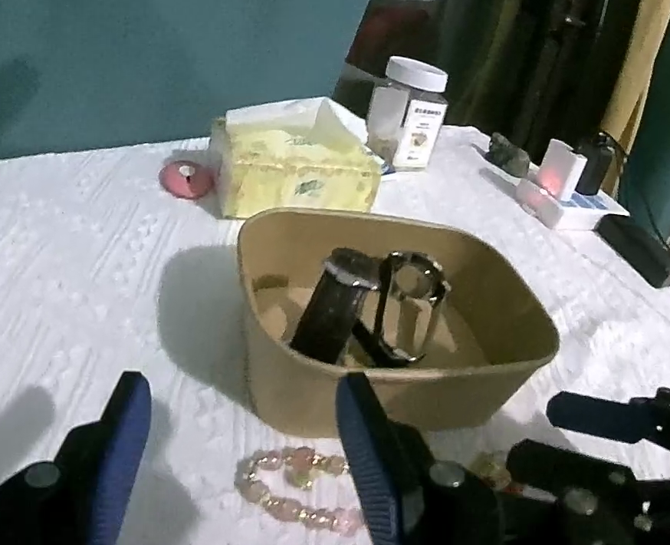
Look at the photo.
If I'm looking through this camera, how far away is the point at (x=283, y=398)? 0.191 m
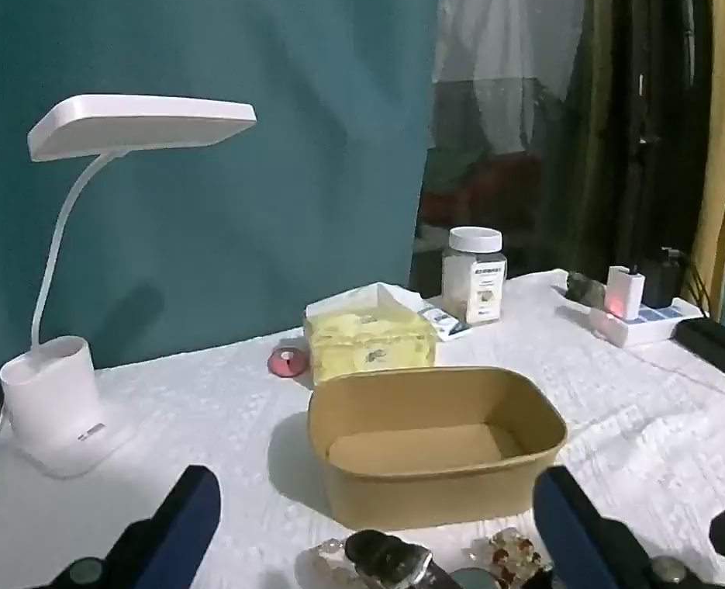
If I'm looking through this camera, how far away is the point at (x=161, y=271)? 0.461 m
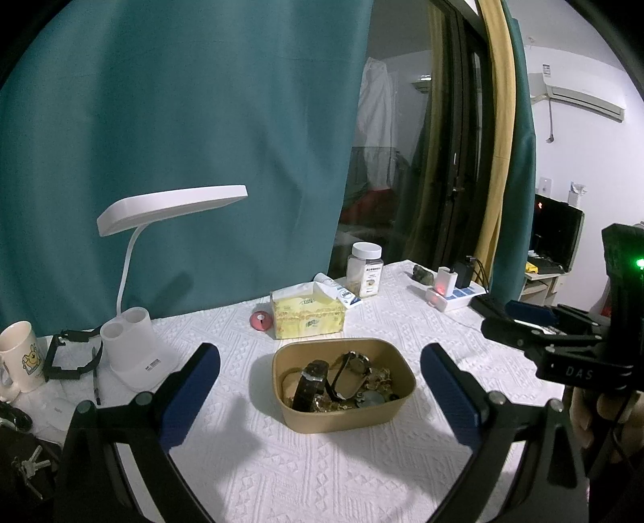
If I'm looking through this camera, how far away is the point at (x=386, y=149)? 1.300 m
